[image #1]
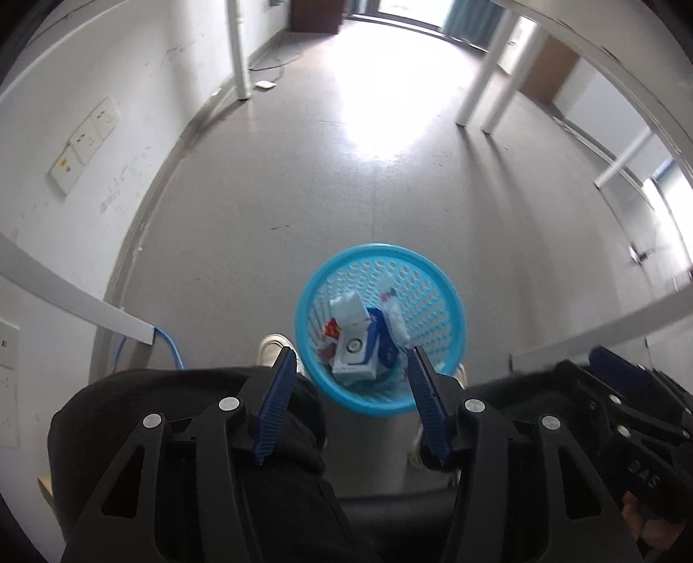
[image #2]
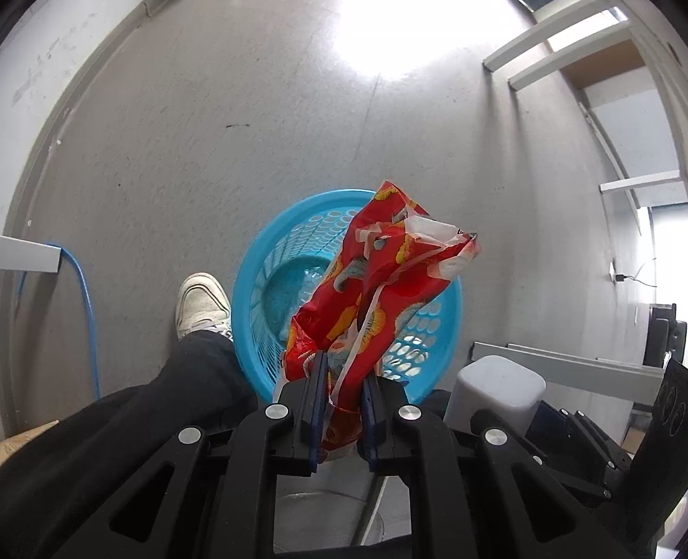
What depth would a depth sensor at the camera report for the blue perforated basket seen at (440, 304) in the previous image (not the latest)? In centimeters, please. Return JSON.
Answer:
{"result_cm": 45.4}
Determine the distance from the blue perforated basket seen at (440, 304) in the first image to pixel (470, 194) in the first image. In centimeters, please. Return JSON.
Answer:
{"result_cm": 61.0}
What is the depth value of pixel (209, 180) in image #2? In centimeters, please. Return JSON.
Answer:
{"result_cm": 46.1}
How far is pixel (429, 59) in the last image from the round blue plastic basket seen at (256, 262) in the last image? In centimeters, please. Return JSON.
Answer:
{"result_cm": 87.5}
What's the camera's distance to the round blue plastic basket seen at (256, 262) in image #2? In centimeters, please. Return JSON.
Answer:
{"result_cm": 25.6}
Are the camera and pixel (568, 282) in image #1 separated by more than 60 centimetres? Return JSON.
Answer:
{"result": true}
